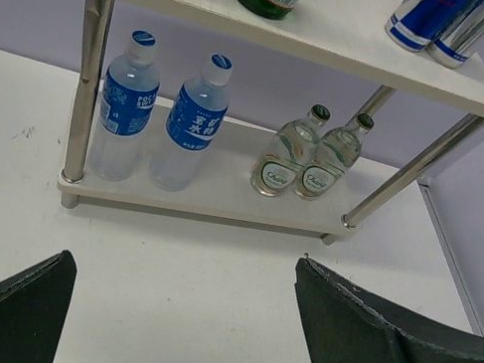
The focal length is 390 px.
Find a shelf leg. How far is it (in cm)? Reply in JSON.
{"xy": [471, 122], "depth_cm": 47.0}
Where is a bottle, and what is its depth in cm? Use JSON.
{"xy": [202, 102], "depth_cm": 44.6}
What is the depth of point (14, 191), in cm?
55.8
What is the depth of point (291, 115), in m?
0.801
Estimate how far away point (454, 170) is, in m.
0.931
